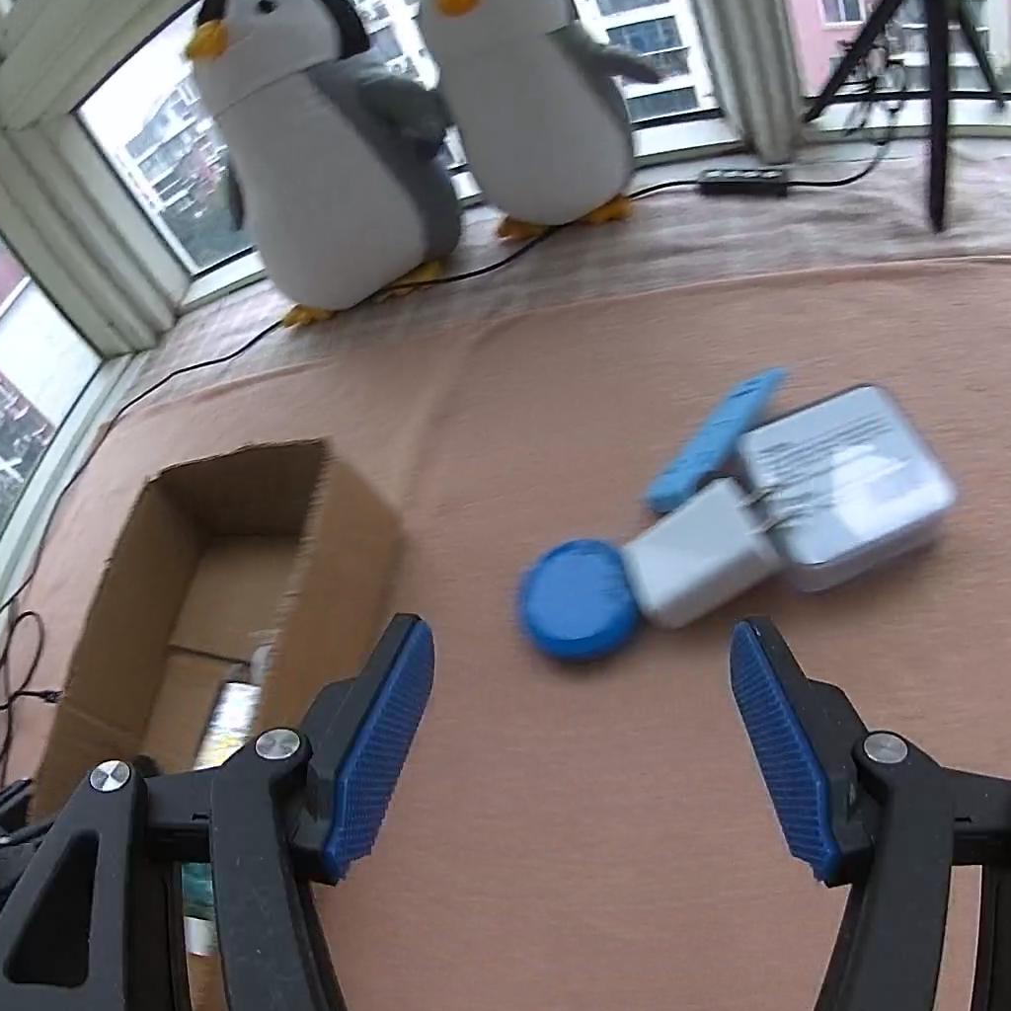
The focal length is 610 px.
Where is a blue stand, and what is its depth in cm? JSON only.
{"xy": [716, 435], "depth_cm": 24.7}
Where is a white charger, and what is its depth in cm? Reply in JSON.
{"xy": [706, 559], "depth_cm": 20.7}
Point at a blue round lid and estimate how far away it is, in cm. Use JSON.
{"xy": [578, 598], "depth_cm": 23.0}
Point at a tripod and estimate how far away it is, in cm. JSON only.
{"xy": [933, 60], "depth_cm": 26.1}
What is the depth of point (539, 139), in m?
0.36
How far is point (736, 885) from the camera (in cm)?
16.1
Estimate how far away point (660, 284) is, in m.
0.36
